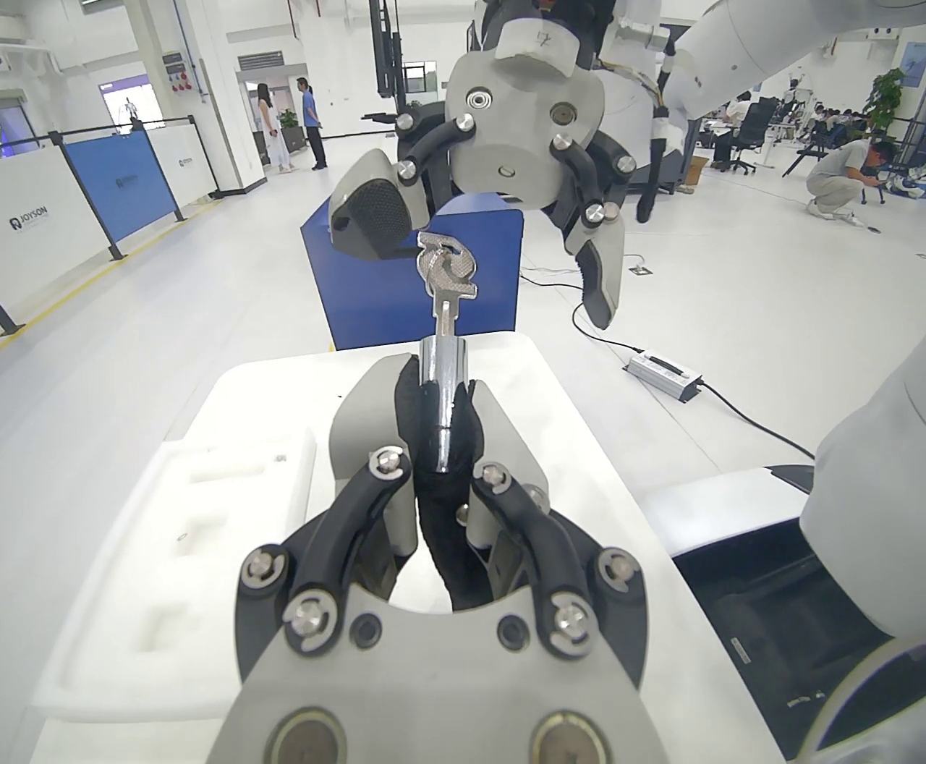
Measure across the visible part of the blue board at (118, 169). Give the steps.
Real size ≈ 89.7 cm
Opposite edges: (103, 138), (145, 224)
Apparent size = sqrt((145 - 103)^2 + (224 - 138)^2) = 96 px
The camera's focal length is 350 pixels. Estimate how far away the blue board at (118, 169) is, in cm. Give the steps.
Distance from the camera = focal length * real size / apparent size = 350 * 89.7 / 96 = 327.0 cm
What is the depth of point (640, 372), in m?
1.482
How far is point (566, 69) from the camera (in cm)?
14.6
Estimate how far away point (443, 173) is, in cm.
16.9
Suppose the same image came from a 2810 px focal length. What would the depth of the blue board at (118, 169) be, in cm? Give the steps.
Distance from the camera = focal length * real size / apparent size = 2810 * 89.7 / 96 = 2625.6 cm
